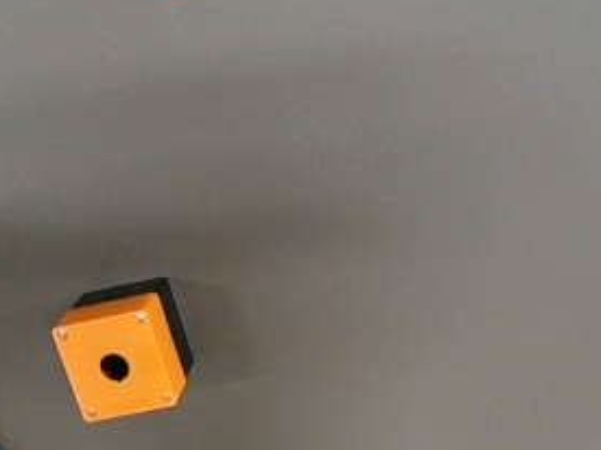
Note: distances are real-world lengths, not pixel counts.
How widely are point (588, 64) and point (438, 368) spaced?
0.849 ft

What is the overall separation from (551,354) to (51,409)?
0.41 m

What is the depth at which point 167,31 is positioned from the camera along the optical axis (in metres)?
0.60

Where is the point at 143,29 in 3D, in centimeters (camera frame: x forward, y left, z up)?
(60.2, 11.1, 13.9)

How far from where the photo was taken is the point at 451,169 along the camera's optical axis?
2.008 feet

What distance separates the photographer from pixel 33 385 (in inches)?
27.71

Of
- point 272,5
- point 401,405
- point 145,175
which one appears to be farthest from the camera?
point 401,405

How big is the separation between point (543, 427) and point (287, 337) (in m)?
0.22

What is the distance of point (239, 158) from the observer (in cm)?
62.6

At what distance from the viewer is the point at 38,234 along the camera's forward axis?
0.66 meters

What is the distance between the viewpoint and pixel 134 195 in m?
0.64

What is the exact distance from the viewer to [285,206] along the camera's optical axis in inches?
24.95

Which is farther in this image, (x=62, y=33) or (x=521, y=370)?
(x=521, y=370)

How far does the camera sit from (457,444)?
68.5 centimetres

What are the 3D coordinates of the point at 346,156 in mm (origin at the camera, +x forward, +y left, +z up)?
(617, -34, 51)

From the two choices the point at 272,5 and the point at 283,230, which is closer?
the point at 272,5

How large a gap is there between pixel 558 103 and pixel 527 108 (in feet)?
0.07

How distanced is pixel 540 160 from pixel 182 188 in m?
0.27

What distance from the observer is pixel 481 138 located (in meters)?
0.60

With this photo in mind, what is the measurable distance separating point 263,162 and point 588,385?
12.15 inches

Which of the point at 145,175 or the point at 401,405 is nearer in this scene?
the point at 145,175

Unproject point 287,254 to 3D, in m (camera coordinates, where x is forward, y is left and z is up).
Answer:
(0.646, 0.009, -0.022)

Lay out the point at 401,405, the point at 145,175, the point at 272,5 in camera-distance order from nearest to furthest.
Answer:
the point at 272,5 < the point at 145,175 < the point at 401,405
